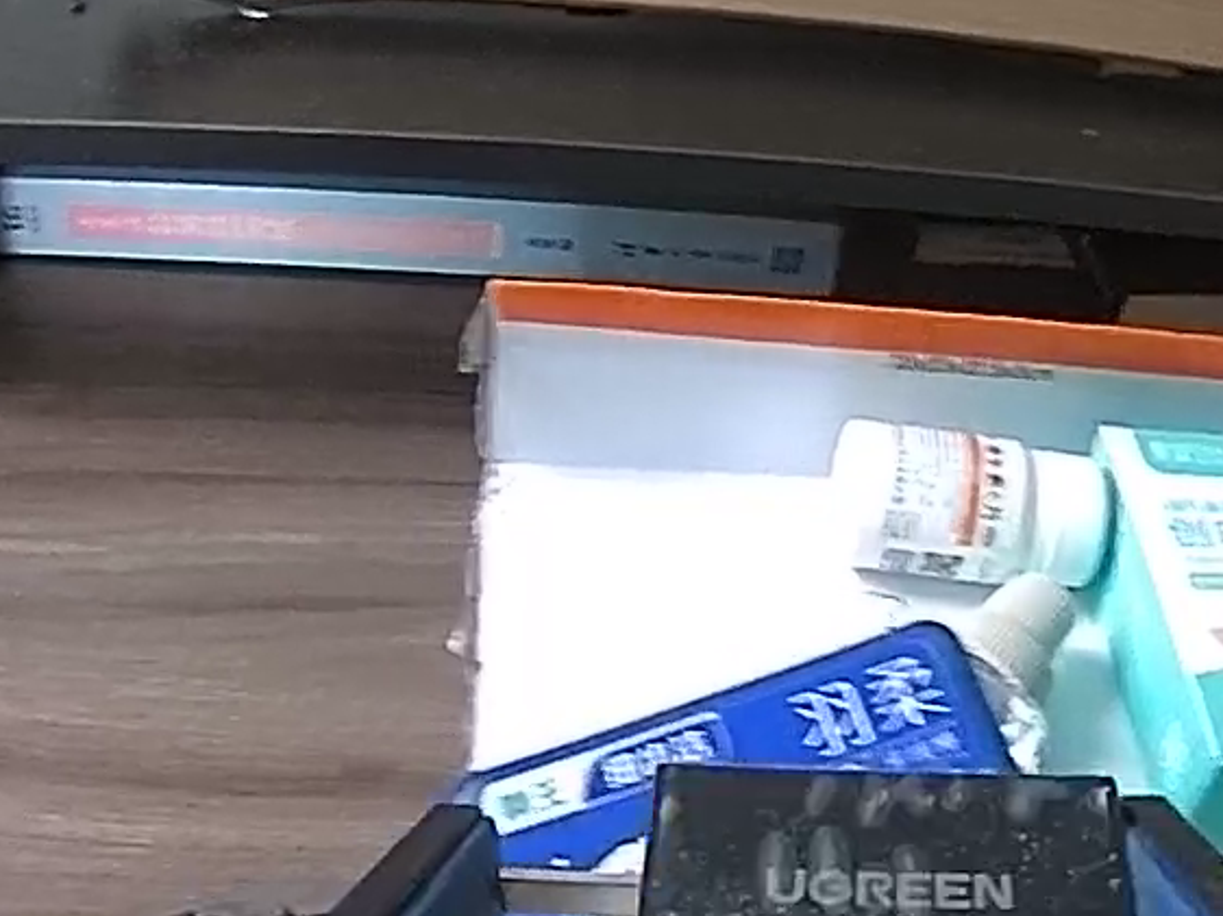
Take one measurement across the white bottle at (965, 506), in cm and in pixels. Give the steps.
Actual span ~ 6.0 cm
Endpoints: (837, 491), (1107, 523)
Apparent span = sqrt((1107 - 837)**2 + (523 - 491)**2) = 272 px
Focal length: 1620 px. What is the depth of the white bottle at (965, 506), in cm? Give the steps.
Depth = focal length * actual span / apparent span = 1620 * 6.0 / 272 = 35.7 cm
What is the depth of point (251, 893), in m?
0.275
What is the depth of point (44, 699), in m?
0.298
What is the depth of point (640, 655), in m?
0.333
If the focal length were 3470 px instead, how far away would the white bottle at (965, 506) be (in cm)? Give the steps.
Depth = focal length * actual span / apparent span = 3470 * 6.0 / 272 = 76.5 cm
